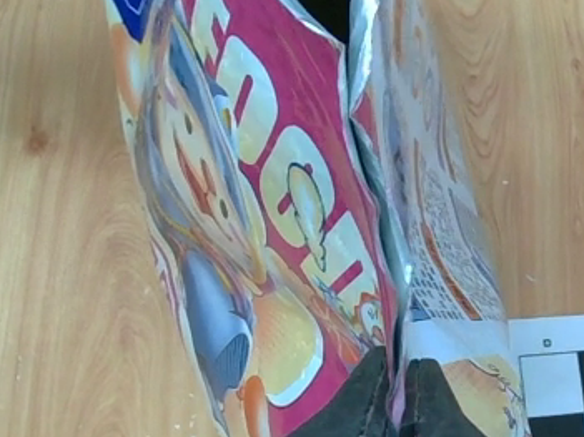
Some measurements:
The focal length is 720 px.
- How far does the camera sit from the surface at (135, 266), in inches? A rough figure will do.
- Approximately 17 in
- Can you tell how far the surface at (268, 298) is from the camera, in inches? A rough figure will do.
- Approximately 8 in
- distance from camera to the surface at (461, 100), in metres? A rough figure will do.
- Approximately 0.46 m
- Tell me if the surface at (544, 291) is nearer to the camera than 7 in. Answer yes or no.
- No
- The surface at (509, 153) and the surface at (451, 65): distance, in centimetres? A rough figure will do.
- Approximately 7 cm
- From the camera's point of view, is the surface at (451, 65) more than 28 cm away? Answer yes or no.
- Yes
